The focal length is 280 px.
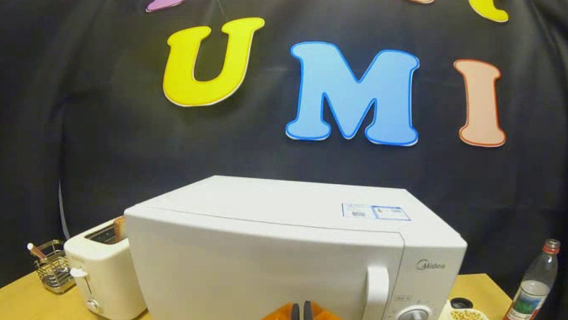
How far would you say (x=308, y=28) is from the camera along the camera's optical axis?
0.699 metres

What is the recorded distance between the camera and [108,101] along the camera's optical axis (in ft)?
2.593

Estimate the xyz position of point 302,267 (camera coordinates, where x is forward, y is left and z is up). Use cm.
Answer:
(24.1, -1.6, -11.5)

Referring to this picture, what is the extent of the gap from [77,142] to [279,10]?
844mm

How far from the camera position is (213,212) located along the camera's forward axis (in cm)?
29.4

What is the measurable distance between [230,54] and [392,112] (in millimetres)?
483

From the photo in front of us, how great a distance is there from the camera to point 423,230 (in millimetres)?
243

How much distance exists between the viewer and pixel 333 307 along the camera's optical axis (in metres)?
0.239

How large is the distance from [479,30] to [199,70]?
2.826ft

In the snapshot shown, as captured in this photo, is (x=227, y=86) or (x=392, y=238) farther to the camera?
(x=227, y=86)

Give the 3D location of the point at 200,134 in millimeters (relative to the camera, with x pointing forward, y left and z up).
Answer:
(748, 234, 85)

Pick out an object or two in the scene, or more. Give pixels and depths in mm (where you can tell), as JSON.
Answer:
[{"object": "white toaster", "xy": [104, 276], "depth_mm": 327}, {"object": "white microwave", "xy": [275, 265], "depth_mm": 247}, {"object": "control dials", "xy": [412, 317], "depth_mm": 219}, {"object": "wire holder", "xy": [53, 265]}, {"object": "door handle", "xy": [374, 301], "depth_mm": 209}, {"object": "red cap", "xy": [552, 247]}]

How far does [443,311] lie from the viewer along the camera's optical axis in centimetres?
35.1

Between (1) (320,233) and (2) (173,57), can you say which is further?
(2) (173,57)

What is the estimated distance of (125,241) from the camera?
36.6 cm

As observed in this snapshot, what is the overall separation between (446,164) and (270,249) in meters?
0.592

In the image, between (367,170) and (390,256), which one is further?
(367,170)

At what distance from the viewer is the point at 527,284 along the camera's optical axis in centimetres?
24.4
